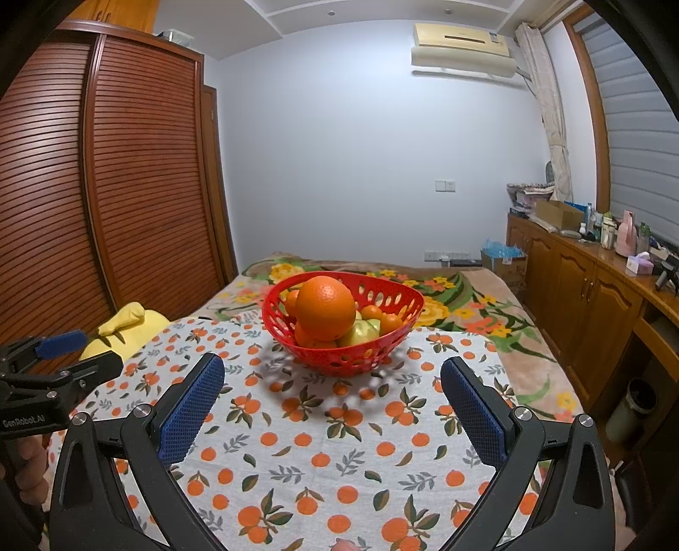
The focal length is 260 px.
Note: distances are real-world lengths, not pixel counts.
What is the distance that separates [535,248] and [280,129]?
2.235m

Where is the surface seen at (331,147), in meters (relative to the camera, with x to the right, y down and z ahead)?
(-0.014, -1.107, 1.965)

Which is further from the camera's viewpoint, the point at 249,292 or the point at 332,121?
the point at 332,121

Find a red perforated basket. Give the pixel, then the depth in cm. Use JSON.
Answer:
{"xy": [340, 360], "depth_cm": 30.0}

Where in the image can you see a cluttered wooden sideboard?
(594, 288)

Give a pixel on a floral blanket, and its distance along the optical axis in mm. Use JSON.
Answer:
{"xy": [487, 313], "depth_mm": 938}

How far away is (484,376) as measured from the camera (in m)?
0.317

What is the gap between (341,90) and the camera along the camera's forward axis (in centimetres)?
173.4

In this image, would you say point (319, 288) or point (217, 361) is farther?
point (319, 288)

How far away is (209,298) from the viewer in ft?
4.372

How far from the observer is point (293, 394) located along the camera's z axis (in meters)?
0.338

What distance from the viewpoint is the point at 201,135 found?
111.9cm

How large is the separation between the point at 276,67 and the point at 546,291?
275.8cm

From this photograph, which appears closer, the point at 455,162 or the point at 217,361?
the point at 217,361

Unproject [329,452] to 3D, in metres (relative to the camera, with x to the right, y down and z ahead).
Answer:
(-0.003, 0.191, 0.247)

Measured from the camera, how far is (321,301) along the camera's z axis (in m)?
0.310

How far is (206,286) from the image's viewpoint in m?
1.308

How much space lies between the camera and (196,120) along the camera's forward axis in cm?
106.1

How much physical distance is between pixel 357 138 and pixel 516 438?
86.93 inches

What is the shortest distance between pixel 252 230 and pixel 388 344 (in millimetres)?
2348

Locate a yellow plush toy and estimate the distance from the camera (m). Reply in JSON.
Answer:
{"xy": [123, 328], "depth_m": 0.638}

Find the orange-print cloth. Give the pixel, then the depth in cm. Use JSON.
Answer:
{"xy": [322, 445], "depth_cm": 25.6}

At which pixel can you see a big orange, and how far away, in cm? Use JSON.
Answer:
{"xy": [325, 307], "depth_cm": 30.7}
